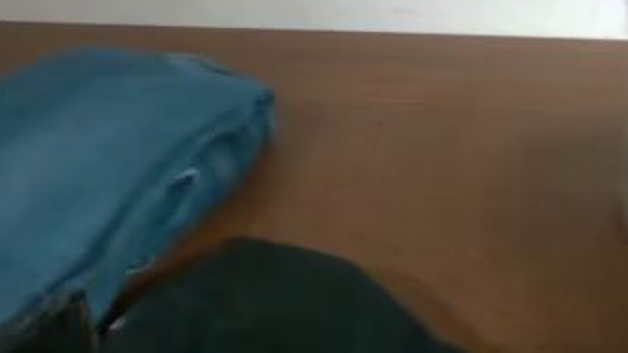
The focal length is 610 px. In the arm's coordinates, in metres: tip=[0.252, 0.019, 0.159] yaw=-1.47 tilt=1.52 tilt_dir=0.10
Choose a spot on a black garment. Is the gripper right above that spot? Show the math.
Black garment: pixel (273, 335)
Going straight down, the gripper lands: below the image
Offset right in the image: about -0.050 m
Offset up in the image: about 0.105 m
Image right, in the arm's axes = (cos(yaw), sin(yaw)) = (cos(-1.47), sin(-1.47)) = (0.101, -0.995)
Image up, in the arm's axes = (-sin(yaw), cos(yaw)) = (0.995, 0.101)
Move = offset right * image right + offset up * image up = -0.050 * (0.101, -0.995) + 0.105 * (0.995, 0.101) = (0.099, 0.060) m
Goal = tip + move = (0.252, 0.019) + (0.099, 0.060) = (0.351, 0.079) m
Length of the move = sqrt(0.099^2 + 0.060^2) = 0.116 m
Lined up (within 0.02 m)? 0.116 >= 0.02, so no
